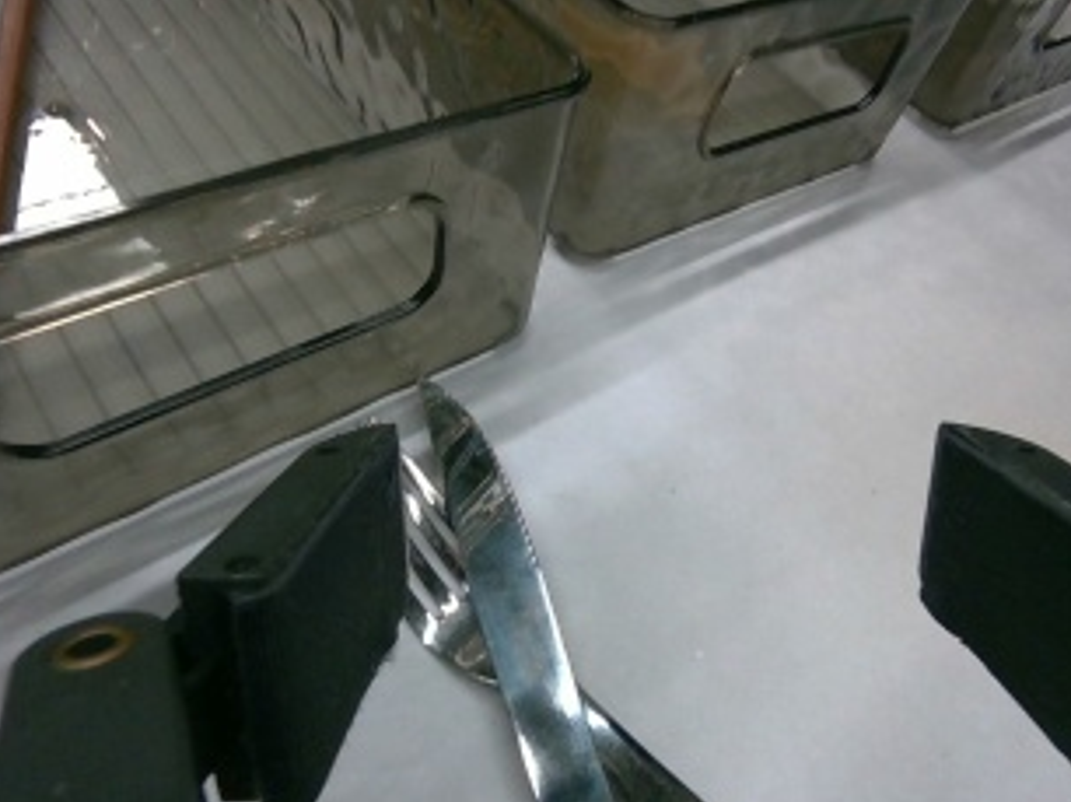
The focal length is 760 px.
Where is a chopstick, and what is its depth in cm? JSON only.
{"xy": [5, 92], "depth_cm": 20.4}
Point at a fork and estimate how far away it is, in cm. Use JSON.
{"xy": [645, 775], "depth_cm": 14.4}
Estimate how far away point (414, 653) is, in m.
0.15
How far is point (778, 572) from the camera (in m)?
0.18
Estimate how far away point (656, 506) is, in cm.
18.4
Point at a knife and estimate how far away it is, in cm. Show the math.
Location: (505, 583)
Edges: (482, 621), (548, 600)
Size in pixels = √((548 − 482)² + (621 − 600)²) = 69 px
True size ≈ 1.4 cm
Distance from the camera = focal length × true size ÷ size in pixels = 760 × 1.4 ÷ 69 = 15.4 cm
